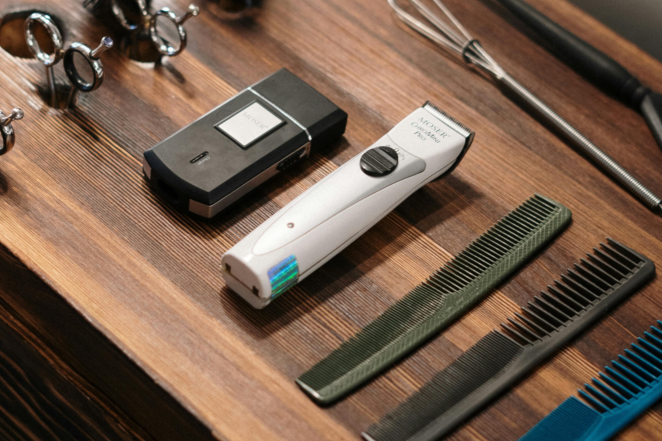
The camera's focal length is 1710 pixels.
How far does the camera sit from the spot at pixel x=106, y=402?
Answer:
0.852 m.
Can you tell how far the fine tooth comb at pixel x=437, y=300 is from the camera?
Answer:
0.845 m.
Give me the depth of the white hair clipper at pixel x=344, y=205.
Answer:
0.852 m.
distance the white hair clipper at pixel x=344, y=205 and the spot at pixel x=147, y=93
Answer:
0.137 m.
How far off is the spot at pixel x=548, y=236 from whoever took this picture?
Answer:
0.878 m.
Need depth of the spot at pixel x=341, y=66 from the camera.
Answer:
0.951 m.
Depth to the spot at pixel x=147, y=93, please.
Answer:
0.924 m.
